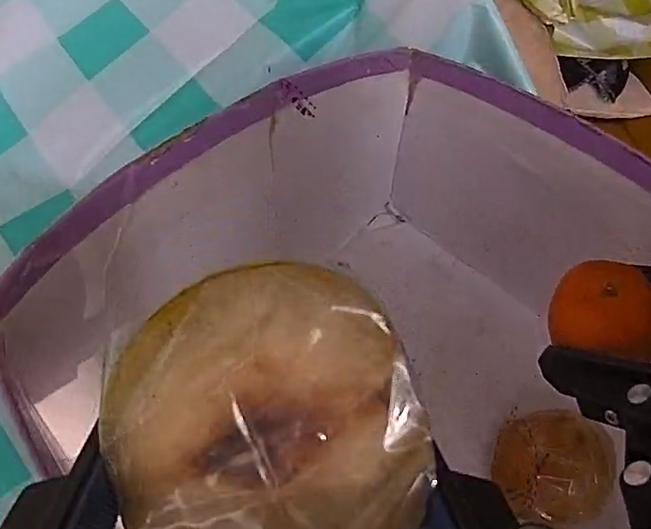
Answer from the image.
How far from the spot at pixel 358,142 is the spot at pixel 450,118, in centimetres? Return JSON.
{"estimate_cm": 5.0}

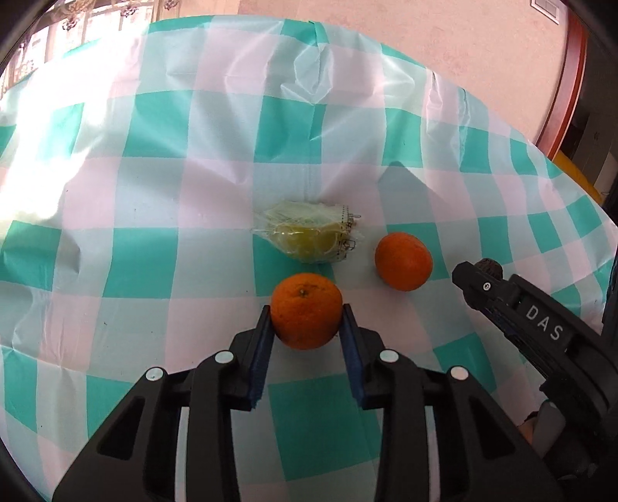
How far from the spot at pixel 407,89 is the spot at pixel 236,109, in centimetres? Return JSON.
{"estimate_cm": 15.4}

